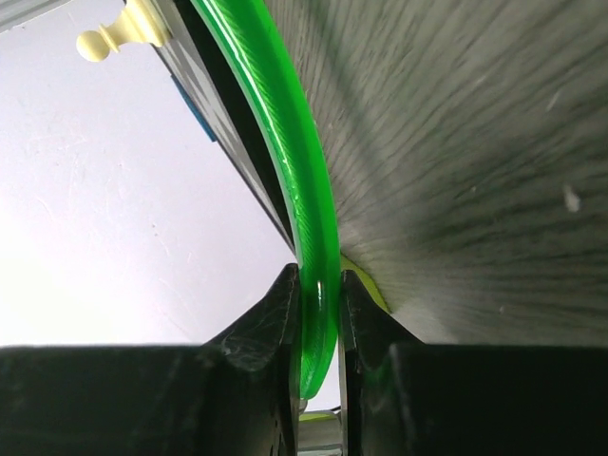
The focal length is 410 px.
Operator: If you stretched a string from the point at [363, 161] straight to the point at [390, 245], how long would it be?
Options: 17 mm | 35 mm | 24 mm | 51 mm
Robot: 35 mm
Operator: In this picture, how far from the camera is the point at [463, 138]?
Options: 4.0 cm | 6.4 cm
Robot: 6.4 cm
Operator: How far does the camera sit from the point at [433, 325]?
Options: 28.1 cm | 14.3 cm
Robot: 14.3 cm
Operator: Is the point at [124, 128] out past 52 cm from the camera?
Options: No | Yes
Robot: Yes
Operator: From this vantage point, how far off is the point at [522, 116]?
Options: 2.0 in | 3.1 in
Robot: 2.0 in
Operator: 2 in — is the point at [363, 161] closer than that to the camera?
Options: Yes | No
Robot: No
